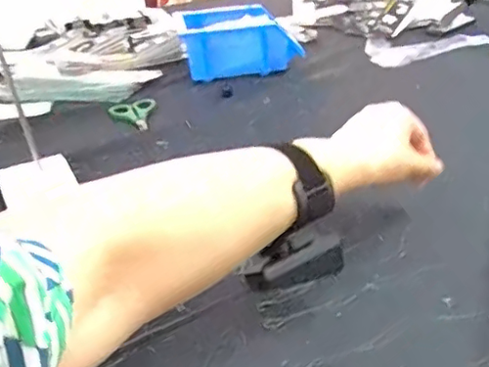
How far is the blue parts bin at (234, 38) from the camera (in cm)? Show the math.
Opposite edges: (186, 58), (301, 45)
Real size ≈ 18.2 cm
Size in the image = √((301 - 186)² + (58 - 45)²) = 116 px
Focal length ≈ 580 px
Distance from the camera = focal length · real size / size in the image = 580 · 18.2 / 116 = 91.0 cm
